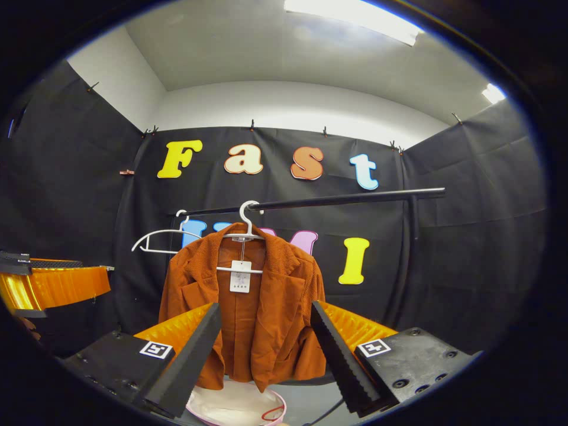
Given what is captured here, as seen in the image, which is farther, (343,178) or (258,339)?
(343,178)

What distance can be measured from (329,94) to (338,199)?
1.95m

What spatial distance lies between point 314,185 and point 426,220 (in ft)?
2.46

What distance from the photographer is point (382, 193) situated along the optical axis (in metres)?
0.29

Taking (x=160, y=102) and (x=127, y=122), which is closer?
(x=127, y=122)

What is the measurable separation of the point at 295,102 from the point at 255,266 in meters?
1.77

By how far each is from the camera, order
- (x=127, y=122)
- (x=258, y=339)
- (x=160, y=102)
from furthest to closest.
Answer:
(x=160, y=102) > (x=127, y=122) > (x=258, y=339)

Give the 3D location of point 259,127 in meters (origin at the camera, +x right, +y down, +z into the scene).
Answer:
(-0.152, -0.656, 1.151)

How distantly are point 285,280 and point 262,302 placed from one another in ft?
0.28

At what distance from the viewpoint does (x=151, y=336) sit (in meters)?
0.07

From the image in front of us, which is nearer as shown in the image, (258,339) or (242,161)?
(258,339)

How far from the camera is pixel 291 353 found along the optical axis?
1.372 ft

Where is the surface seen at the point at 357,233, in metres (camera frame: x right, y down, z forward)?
(0.417, 0.127, 1.003)

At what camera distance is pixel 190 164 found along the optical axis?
100.5 cm

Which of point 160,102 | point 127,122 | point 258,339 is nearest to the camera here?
point 258,339

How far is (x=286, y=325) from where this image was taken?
0.41 m

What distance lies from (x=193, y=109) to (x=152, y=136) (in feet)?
2.33

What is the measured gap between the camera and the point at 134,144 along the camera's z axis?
3.033ft

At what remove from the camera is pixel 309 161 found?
3.604 feet

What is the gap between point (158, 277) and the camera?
839mm

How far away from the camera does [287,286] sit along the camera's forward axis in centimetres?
42.9

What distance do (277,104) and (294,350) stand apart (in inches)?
77.81

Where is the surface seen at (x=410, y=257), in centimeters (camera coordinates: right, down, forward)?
(21.0, 8.0, 25.2)
